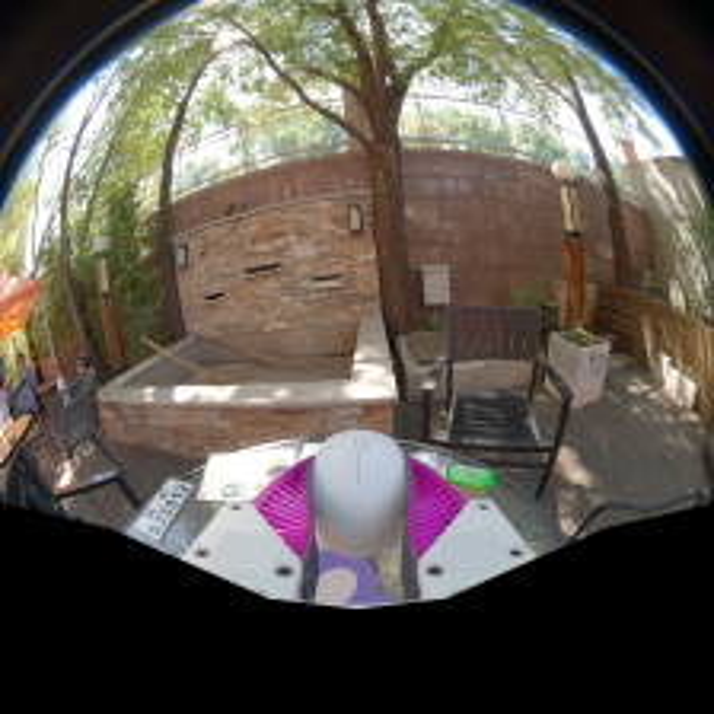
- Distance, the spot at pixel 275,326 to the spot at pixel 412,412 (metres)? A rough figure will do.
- Approximately 2.0 m.
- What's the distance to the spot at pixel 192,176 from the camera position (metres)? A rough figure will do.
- 2.8 m.
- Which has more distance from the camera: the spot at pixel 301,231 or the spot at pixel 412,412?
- the spot at pixel 301,231
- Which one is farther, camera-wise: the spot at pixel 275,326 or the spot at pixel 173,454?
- The spot at pixel 275,326 is further.
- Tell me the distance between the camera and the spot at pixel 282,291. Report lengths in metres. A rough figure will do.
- The camera is 3.1 m from the spot at pixel 282,291.
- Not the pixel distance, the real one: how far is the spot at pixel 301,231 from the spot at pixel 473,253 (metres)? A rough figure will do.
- Roughly 2.1 m in a straight line.
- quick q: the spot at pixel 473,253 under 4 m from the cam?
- yes
